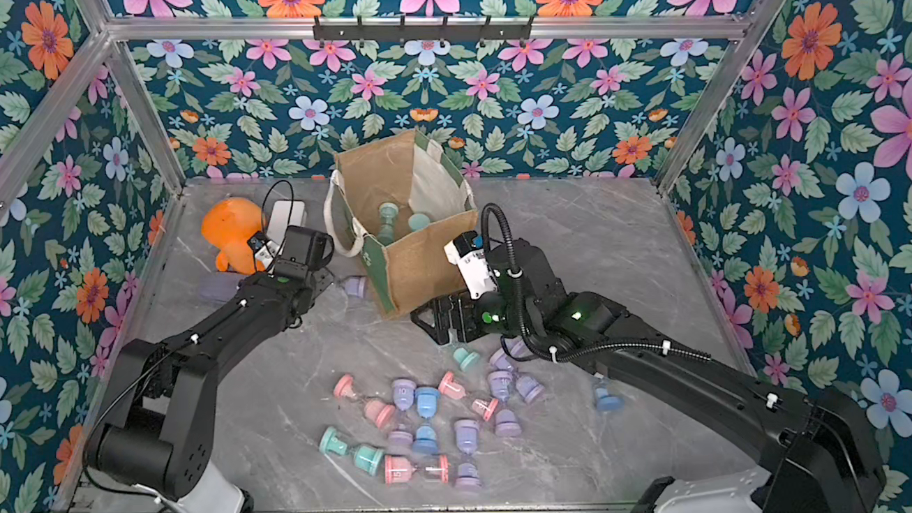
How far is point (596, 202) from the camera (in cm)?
119.5
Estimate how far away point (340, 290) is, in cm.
102.8
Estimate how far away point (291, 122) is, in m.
1.135
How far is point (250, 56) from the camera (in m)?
1.008
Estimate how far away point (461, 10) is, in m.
0.941
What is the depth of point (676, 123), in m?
1.141
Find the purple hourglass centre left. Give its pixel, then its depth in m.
(403, 389), 0.871 m
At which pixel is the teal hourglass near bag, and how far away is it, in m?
(388, 210), 1.123 m
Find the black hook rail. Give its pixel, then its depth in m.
(506, 32), 0.935 m
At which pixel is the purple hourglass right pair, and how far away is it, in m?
(528, 389), 0.877 m
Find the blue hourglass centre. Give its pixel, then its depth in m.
(426, 398), 0.877 m
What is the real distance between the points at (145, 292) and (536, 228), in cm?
86.8
